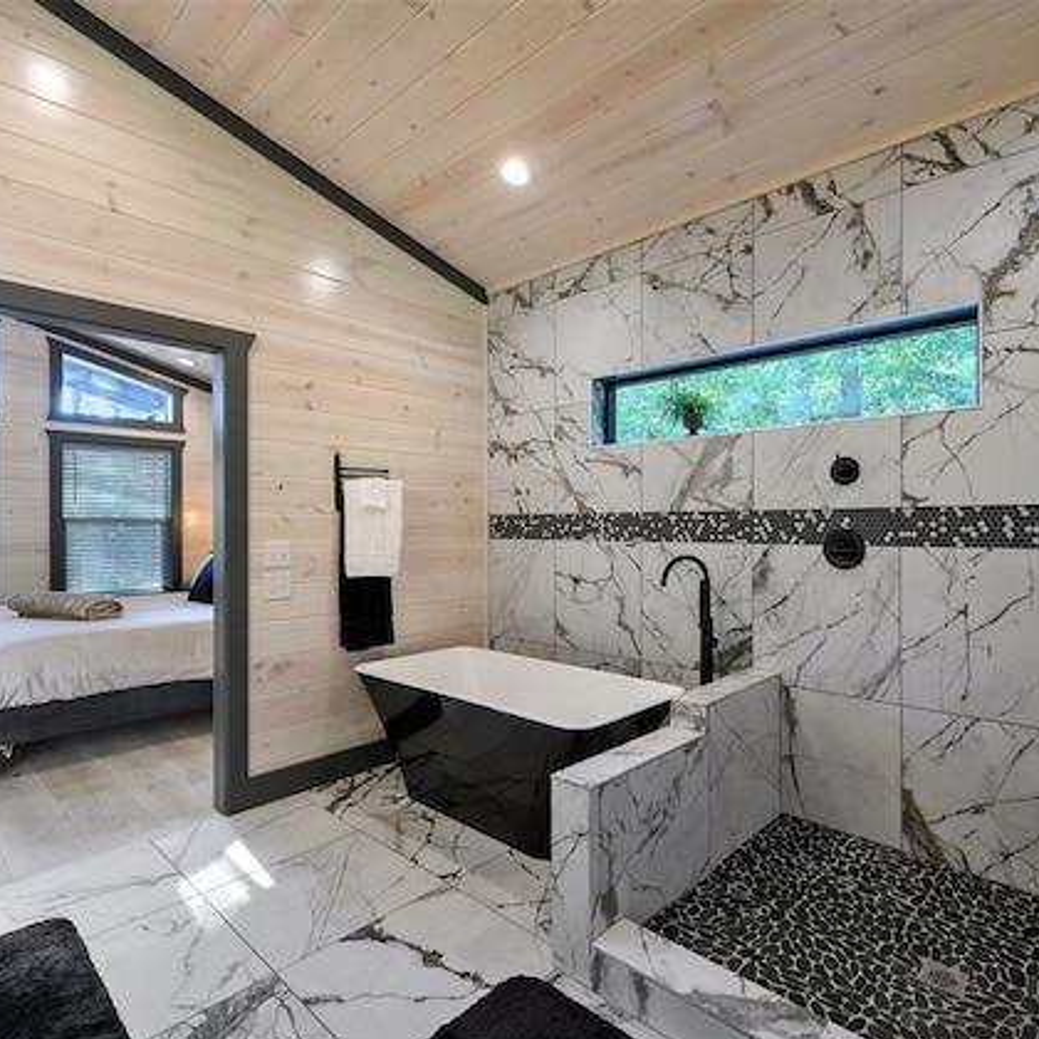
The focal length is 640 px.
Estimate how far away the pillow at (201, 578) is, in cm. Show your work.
Opposite edges: (210, 553), (208, 604)
Actual span ≈ 38.4 cm
Span in pixels = √((210 − 208)² + (604 − 553)²) = 51 px
Distance = focal length × actual span ÷ span in pixels = 640 × 38.4 ÷ 51 = 481.9 cm
